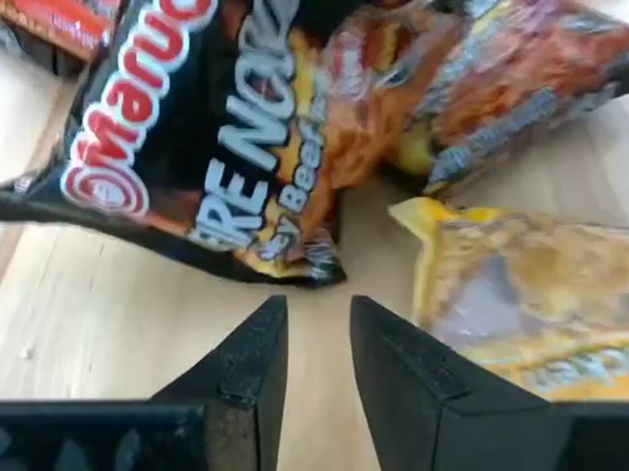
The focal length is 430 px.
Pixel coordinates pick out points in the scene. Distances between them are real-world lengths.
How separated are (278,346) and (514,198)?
14.4 cm

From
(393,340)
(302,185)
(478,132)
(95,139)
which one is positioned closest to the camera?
(393,340)

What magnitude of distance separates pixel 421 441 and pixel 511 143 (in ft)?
0.455

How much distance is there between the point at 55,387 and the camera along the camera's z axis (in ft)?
0.447

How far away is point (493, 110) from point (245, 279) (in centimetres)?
11.3

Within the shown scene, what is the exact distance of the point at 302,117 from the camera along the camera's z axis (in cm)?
11.8

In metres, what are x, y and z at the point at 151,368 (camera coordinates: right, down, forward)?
(-0.056, 0.046, 0.141)

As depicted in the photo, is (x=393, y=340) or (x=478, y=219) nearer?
(x=393, y=340)

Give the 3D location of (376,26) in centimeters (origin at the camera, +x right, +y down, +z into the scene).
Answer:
(1.7, -5.8, 11.9)

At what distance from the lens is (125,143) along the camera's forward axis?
10.3 cm

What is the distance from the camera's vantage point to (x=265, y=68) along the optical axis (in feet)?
0.355

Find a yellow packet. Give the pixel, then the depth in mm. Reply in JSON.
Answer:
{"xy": [552, 301], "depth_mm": 123}

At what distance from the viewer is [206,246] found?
0.127 m

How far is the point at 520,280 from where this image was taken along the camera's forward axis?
0.127m

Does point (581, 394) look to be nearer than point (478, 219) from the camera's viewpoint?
Yes

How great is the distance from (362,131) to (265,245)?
4.5cm

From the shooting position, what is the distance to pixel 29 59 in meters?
0.215

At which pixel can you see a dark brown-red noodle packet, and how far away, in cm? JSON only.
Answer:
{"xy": [201, 131], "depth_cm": 10.8}

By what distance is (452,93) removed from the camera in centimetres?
17.0
